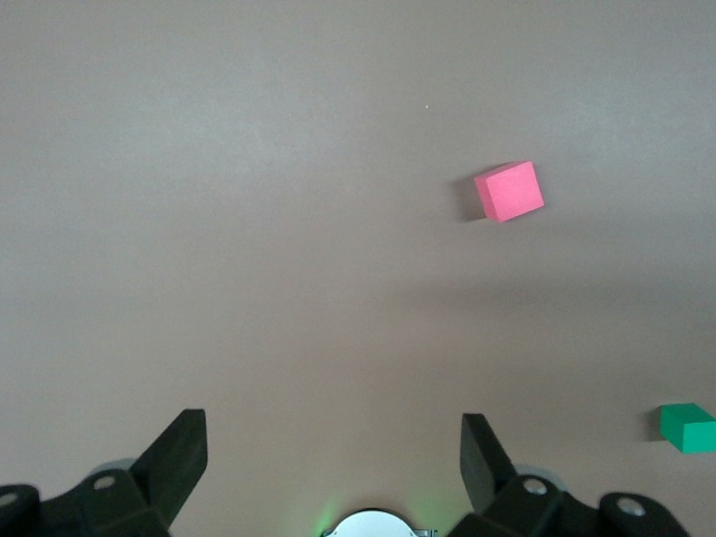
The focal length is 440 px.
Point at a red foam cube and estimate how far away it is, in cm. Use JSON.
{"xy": [508, 189], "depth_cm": 53.7}
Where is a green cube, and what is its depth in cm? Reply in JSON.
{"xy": [687, 424], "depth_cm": 61.6}
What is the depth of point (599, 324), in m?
0.64
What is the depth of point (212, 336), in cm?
65.4
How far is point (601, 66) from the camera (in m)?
0.56
